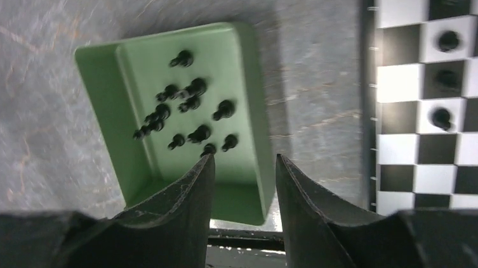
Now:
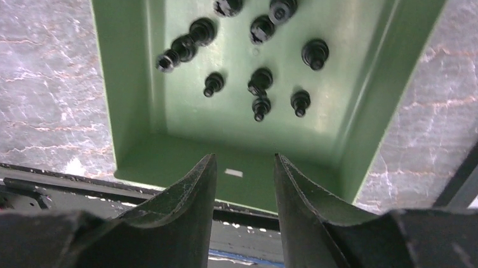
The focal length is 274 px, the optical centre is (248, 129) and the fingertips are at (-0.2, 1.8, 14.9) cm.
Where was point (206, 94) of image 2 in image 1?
[170, 148]
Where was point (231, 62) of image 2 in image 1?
[184, 126]
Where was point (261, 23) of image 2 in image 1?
[189, 100]
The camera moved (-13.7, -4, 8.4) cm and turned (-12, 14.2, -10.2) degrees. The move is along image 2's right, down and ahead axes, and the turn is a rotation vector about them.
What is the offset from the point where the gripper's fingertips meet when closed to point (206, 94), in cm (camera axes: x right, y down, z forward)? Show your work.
In image 1: (170, 148)
Lens distortion: small
Corrected for the turn = (170, 148) rotated by (12, -14.2, 10.2) degrees = (91, 67)
Shift in x = 91 − 206 = -115 px
Pixels from centre = 91 − 248 = -157 px
Depth = (focal length × move right − pixels from centre × move ahead) ÷ shift = (274 × (-13.7) − (-157) × 8.4) ÷ (-115) = (-3753.8 − (-1318.8)) ÷ (-115) = -2435 ÷ (-115) = 21.2 cm
Right of the camera = (x − centre x) × depth ÷ focal length = (206 − 248) × 21.2 ÷ 274 = -3.2 cm
Down from the camera = (y − centre y) × depth ÷ focal length = (94 − 129) × 21.2 ÷ 274 = -2.7 cm
Offset = (right, down, depth) − fingertips = (-3.2, -2.7, 21.2) − (-0.2, 1.8, 14.9) = (-3.0, -4.5, 6.3) cm
Between the fingers? no
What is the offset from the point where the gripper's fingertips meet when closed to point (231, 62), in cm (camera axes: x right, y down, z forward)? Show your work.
In image 1: (184, 126)
Lens distortion: small
Corrected for the turn = (184, 126) rotated by (12, -14.2, 10.2) degrees = (110, 45)
Shift in x = 110 − 231 = -121 px
Pixels from centre = 110 − 248 = -138 px
Depth = (focal length × move right − pixels from centre × move ahead) ÷ shift = (274 × (-13.7) − (-138) × 8.4) ÷ (-121) = (-3753.8 − (-1159.2)) ÷ (-121) = -2594.6 ÷ (-121) = 21.4 cm
Right of the camera = (x − centre x) × depth ÷ focal length = (231 − 248) × 21.4 ÷ 274 = -1.3 cm
Down from the camera = (y − centre y) × depth ÷ focal length = (62 − 129) × 21.4 ÷ 274 = -5.2 cm
Offset = (right, down, depth) − fingertips = (-1.3, -5.2, 21.4) − (-0.2, 1.8, 14.9) = (-1.1, -7.0, 6.5) cm
Between the fingers? no
